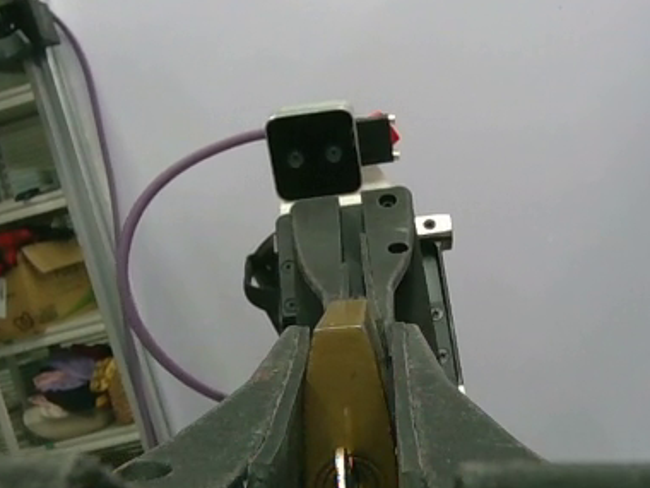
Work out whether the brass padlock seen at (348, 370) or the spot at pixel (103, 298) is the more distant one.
spot at pixel (103, 298)
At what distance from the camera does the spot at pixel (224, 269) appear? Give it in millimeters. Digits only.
716
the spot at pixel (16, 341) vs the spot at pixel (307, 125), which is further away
spot at pixel (16, 341)
